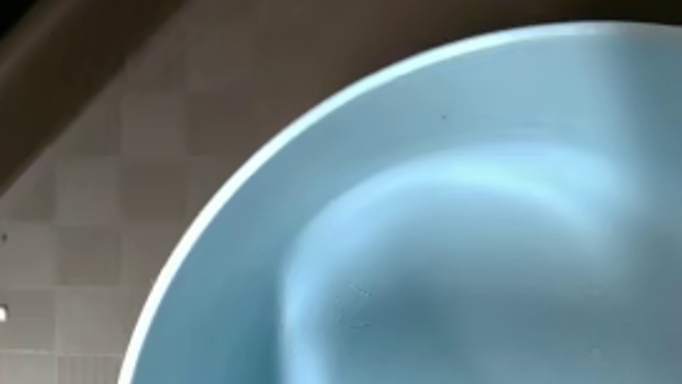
[INFO] estimated depth of the surface at (304, 292): 143 millimetres.
[INFO] spatial distance the surface at (68, 194) to the surface at (277, 114): 42 millimetres.
[INFO] camera-to-surface at (109, 209) distance: 148 millimetres.
